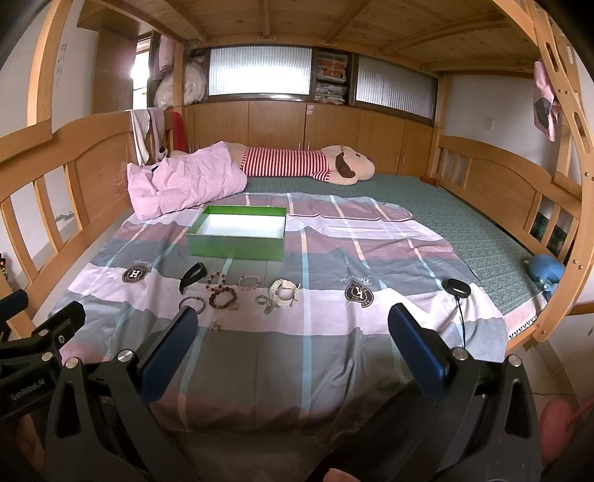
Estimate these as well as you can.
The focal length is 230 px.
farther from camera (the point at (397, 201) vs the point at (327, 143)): the point at (327, 143)
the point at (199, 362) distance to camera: 34.6cm
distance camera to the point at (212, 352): 36.9cm
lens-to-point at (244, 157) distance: 127.2cm
